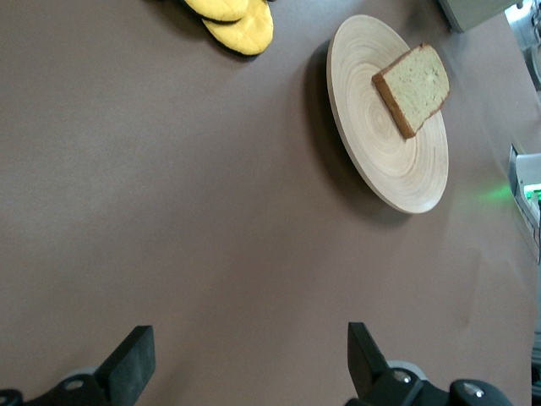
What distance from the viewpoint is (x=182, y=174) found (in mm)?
296

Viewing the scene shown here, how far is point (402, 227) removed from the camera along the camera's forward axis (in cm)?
51.2

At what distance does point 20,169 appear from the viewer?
0.222 metres

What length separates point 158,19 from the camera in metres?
0.309

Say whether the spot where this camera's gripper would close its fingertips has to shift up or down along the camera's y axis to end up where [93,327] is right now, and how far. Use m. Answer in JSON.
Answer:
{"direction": "down", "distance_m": 0.024}

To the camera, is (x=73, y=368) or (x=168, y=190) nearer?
(x=73, y=368)

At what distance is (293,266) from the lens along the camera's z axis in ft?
1.174

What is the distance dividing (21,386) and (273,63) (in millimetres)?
380

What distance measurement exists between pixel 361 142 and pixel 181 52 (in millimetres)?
253

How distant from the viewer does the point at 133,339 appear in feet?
0.442

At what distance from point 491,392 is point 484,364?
0.655 metres

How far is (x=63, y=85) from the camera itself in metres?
0.248

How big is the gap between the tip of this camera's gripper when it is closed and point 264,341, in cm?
16.7

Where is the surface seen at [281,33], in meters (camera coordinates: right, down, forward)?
(0.011, -0.222, 0.417)

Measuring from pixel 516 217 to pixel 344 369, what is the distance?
2.622ft

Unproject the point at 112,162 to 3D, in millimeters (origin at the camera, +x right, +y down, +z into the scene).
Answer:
(-129, -35, 260)

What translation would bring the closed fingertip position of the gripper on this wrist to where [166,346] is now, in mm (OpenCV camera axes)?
(-75, 49, 96)

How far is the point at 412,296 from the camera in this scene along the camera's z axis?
49.5 centimetres

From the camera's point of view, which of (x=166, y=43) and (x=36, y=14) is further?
(x=166, y=43)

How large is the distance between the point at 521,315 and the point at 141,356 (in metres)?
0.924

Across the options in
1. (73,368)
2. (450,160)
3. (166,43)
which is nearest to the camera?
(73,368)

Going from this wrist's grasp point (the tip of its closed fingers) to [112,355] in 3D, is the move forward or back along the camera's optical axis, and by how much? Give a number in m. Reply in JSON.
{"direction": "back", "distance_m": 0.042}

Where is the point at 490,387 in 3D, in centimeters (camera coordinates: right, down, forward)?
(6.3, 5.3, 9.4)

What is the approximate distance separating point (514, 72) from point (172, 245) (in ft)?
4.728

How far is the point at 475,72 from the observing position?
90.3cm

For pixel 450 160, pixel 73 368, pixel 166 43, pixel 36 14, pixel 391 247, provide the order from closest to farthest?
1. pixel 73 368
2. pixel 36 14
3. pixel 166 43
4. pixel 391 247
5. pixel 450 160

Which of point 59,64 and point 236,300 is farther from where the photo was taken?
point 236,300
